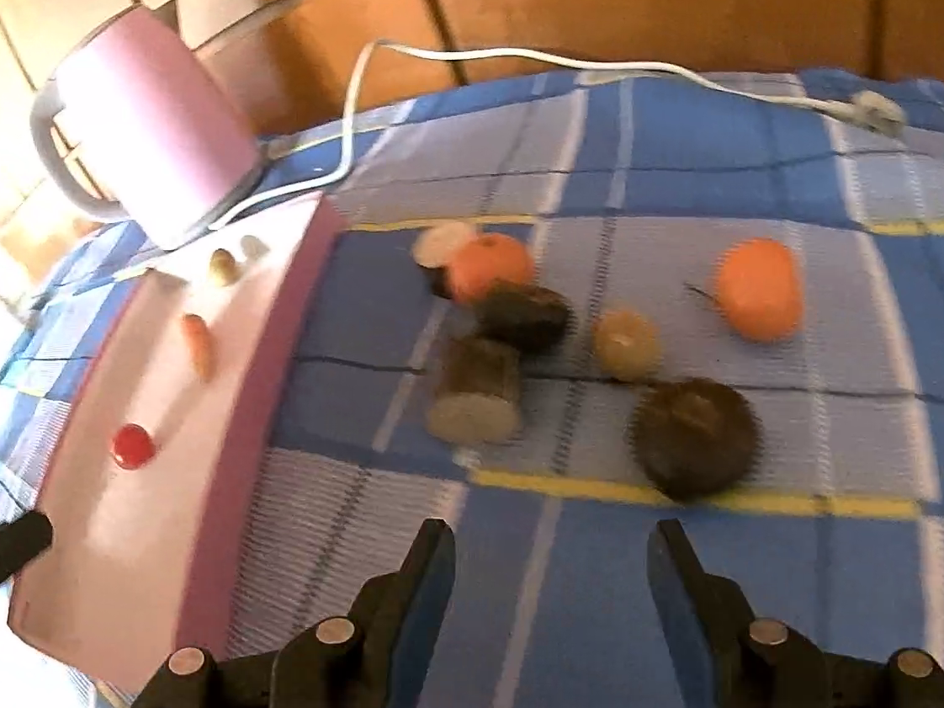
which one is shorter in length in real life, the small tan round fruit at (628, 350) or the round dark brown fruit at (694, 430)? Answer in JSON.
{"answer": "small tan round fruit"}
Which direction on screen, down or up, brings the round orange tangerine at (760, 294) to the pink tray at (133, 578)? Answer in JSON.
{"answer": "down"}
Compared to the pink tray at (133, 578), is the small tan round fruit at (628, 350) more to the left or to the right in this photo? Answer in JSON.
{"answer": "right"}
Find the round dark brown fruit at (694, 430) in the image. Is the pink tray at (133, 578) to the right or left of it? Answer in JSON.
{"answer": "left"}
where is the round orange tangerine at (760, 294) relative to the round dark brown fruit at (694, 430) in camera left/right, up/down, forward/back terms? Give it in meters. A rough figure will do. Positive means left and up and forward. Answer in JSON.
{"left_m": -0.03, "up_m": 0.05, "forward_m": 0.02}
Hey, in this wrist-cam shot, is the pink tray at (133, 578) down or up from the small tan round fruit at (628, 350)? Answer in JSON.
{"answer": "down"}
